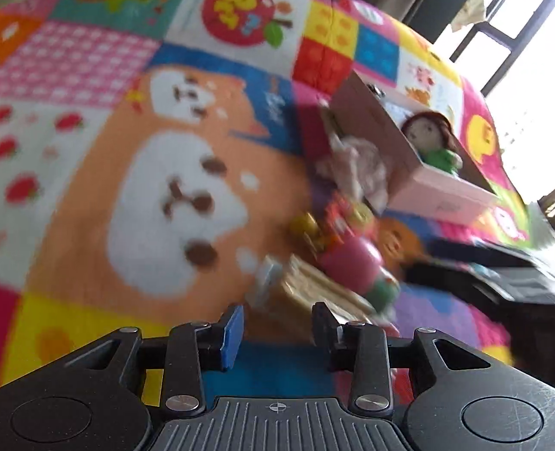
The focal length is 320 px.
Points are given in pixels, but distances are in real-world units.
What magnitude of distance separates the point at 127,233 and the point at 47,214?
0.061 meters

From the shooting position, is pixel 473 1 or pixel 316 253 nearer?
pixel 316 253

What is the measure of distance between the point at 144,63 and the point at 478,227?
537mm

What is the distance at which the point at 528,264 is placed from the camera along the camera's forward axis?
0.195 m

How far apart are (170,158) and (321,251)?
141mm

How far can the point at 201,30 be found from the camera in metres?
0.402

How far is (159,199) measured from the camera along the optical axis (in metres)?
0.220

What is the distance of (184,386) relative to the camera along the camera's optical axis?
0.066 metres

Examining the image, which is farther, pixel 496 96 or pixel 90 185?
pixel 496 96

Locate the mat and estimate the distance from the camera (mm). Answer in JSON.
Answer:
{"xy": [73, 188], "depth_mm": 196}

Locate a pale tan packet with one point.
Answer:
(314,287)

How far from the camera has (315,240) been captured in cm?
24.3

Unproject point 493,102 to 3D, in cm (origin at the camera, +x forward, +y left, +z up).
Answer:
(226.1, -194.1, 111.4)

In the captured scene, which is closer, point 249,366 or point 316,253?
point 249,366

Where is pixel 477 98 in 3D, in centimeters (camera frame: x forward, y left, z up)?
(63.6, -49.2, 31.5)

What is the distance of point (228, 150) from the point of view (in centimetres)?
28.5

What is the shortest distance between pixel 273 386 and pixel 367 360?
0.114m

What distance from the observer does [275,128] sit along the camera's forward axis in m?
0.342

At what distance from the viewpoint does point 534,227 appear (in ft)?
4.371
